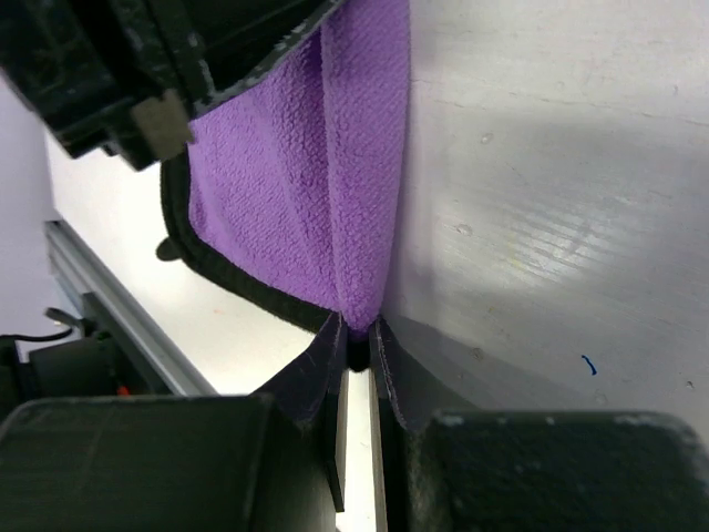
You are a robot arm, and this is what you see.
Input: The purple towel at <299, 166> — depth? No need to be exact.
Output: 14 cm
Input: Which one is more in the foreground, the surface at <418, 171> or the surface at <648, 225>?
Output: The surface at <648, 225>
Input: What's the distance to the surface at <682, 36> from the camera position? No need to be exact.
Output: 8 cm
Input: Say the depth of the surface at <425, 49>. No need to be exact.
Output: 12 cm
